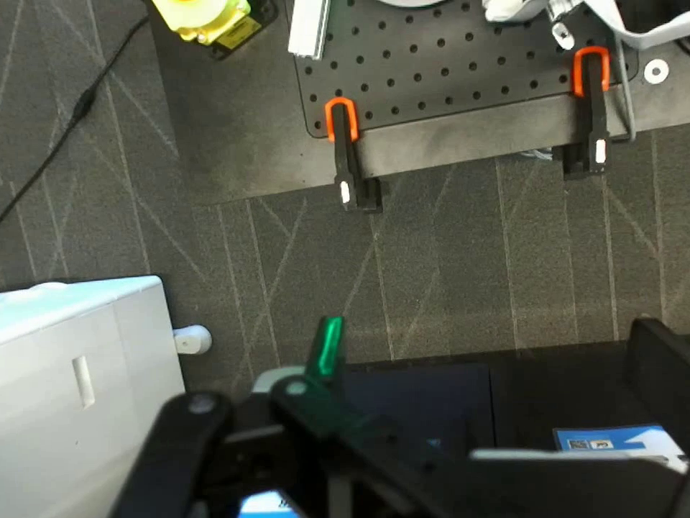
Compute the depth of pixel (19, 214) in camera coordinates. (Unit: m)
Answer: ~1.52 m
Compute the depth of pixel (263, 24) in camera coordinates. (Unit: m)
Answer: ~0.49 m
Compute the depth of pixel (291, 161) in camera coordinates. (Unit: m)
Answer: ~0.51 m
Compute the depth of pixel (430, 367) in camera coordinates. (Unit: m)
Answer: ~1.20 m
